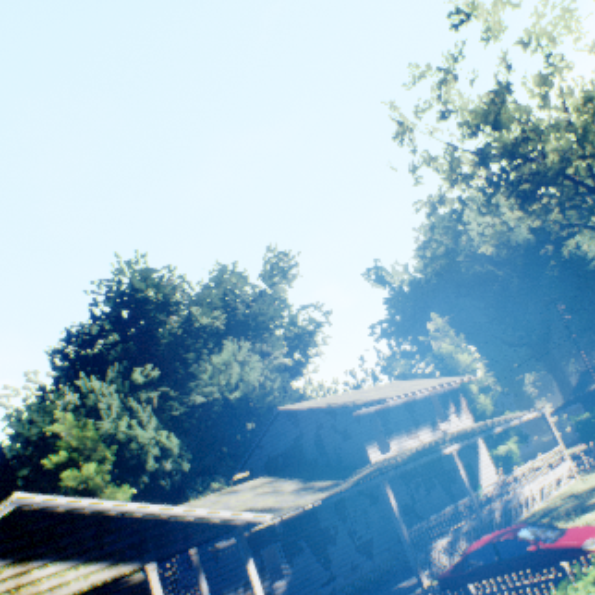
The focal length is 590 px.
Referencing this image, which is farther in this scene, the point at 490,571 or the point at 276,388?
the point at 276,388

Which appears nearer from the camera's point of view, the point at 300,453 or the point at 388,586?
the point at 388,586

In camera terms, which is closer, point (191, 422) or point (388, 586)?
point (388, 586)

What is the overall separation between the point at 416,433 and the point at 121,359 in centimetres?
2907

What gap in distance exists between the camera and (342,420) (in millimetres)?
31632

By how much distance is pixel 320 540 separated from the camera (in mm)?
26164

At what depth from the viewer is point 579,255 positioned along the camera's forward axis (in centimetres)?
7006

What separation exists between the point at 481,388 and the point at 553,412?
8.39 m

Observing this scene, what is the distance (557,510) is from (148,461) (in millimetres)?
28249

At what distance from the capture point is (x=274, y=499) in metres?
26.8

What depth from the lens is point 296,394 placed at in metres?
48.9

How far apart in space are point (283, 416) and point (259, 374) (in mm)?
11773

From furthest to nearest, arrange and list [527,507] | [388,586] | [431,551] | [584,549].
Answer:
[527,507] > [388,586] > [431,551] > [584,549]

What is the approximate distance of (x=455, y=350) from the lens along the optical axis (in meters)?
63.2

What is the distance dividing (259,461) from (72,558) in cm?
2408

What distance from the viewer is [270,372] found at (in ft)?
151

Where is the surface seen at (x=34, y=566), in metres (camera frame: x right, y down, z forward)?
(-5.29, 5.56, 13.05)

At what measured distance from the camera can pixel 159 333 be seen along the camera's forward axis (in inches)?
2028

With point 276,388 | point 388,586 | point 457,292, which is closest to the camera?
point 388,586

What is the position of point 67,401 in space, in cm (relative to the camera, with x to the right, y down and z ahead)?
(-1631, 769, 4595)

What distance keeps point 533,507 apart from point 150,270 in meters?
37.2

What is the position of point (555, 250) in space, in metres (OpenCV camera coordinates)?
(33.17, -5.95, 71.77)

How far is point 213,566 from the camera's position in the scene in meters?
23.1
